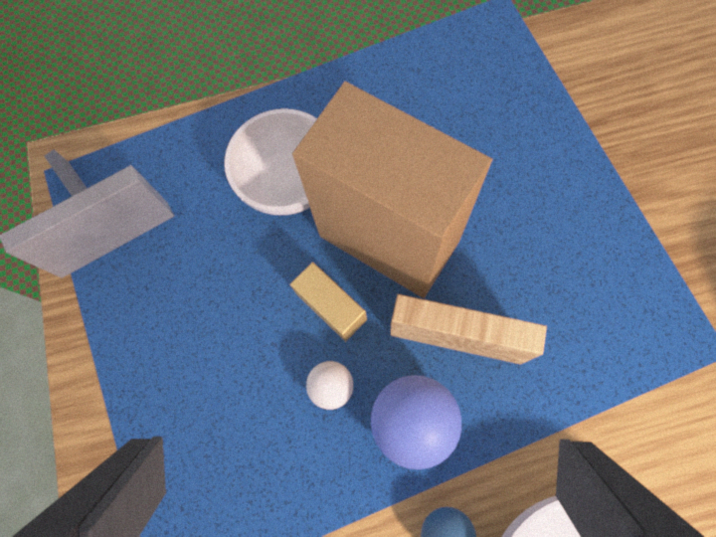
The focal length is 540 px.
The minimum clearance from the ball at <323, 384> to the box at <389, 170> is 3.3 inches.
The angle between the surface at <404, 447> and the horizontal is 39 degrees.
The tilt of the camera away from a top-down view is 17 degrees.
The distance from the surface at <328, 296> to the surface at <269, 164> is 5.9 inches.
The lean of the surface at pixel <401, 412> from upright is 67 degrees.
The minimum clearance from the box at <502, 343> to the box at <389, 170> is 0.6 inches.
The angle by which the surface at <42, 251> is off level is 90 degrees.
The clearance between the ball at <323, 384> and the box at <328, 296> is 0.8 inches.
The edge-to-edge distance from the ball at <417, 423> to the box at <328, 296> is 2.0 inches.
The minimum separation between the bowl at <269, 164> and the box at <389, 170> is 0.4 inches.
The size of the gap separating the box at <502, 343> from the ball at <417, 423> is 1.2 inches.
